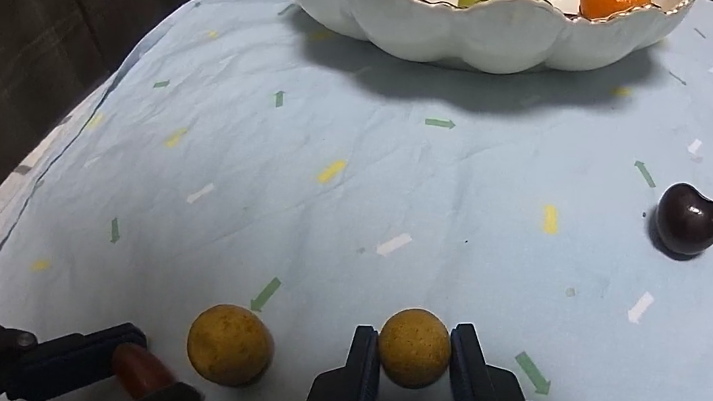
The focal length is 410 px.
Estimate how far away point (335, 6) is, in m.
0.177
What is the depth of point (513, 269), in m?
0.143
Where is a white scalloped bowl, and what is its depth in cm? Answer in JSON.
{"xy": [507, 34], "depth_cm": 15.1}
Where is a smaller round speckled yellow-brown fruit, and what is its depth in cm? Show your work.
Position in the image: (412, 340)
Opposite edges: (414, 309), (414, 388)
Size in the image = 388 - 309 = 79 px
Physical size: about 2.3 cm
Distance = focal length * physical size / size in the image = 410 * 2.3 / 79 = 11.9 cm
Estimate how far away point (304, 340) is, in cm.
13.0
